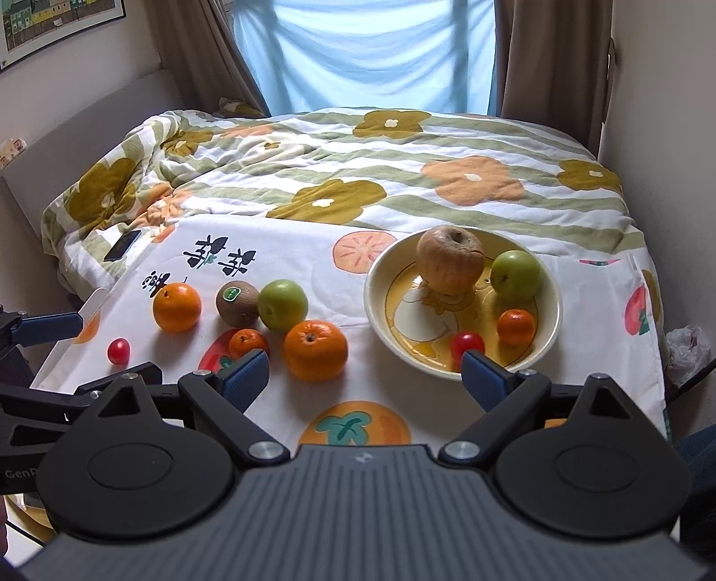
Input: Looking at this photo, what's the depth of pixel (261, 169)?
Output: 1037 mm
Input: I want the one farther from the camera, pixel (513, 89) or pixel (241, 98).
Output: pixel (241, 98)
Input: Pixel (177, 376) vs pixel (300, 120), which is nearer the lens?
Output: pixel (177, 376)
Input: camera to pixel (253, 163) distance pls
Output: 1073 mm
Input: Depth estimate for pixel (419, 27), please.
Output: 1206 mm
